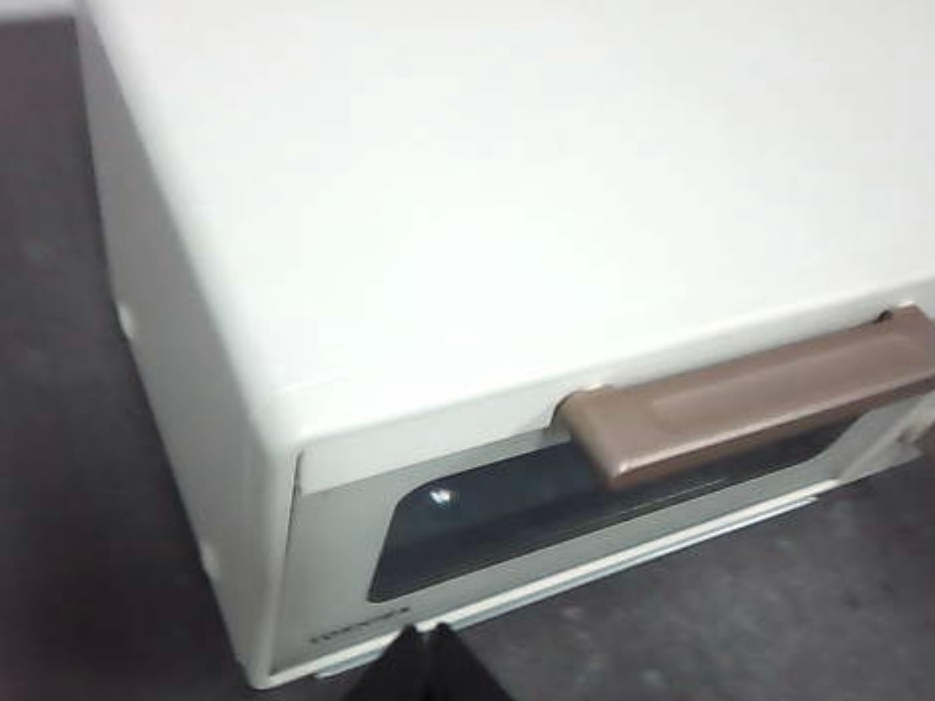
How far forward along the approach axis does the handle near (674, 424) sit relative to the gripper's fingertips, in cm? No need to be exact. Around 12 centimeters forward.
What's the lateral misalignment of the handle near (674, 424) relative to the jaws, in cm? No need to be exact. For the handle near (674, 424): 6 centimeters to the right.
